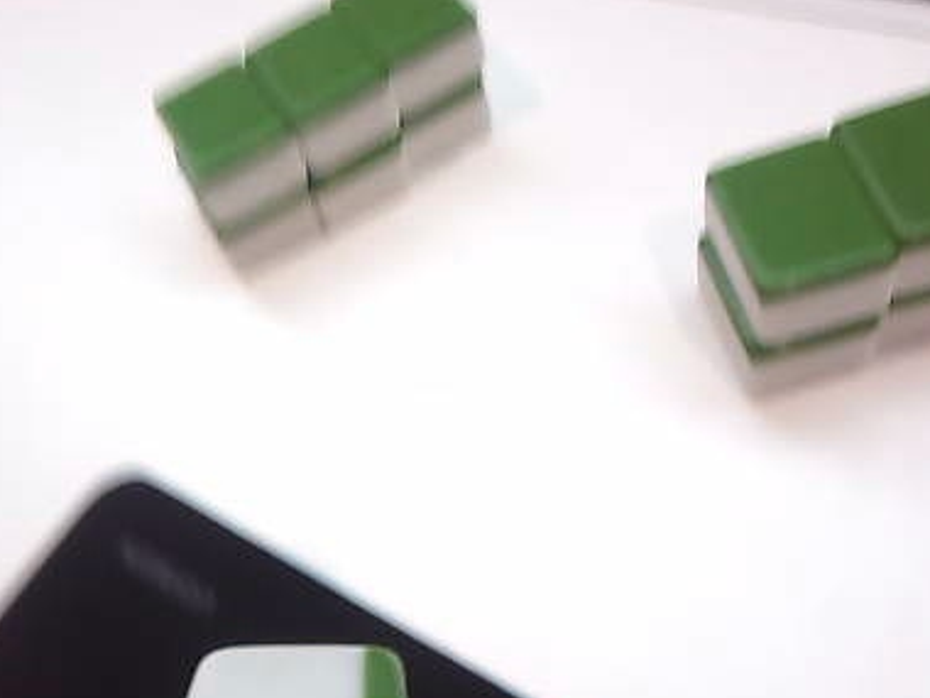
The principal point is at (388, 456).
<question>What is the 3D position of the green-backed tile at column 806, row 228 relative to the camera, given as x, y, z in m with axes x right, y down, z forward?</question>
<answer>0.099, -0.054, 0.266</answer>
